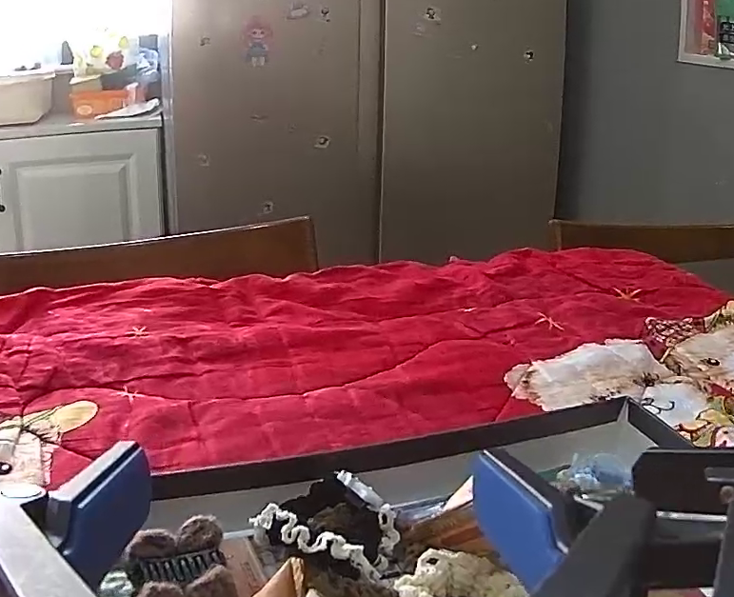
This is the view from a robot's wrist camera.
When you look at this picture and think about how far things are from the camera, which would you say is nearer, the spot at (654, 78) or the spot at (636, 563)?
=> It's the spot at (636, 563).
Which one is less deep in the scene, the spot at (201, 348) or the spot at (382, 225)?
=> The spot at (201, 348) is closer.
In this image, which is closer: the spot at (579, 288) or the spot at (352, 60)?
=> The closer one is the spot at (579, 288).
Tell me how far into the scene the spot at (334, 169) sits, measured from the camera. In feet, please.
=> 4.9ft.
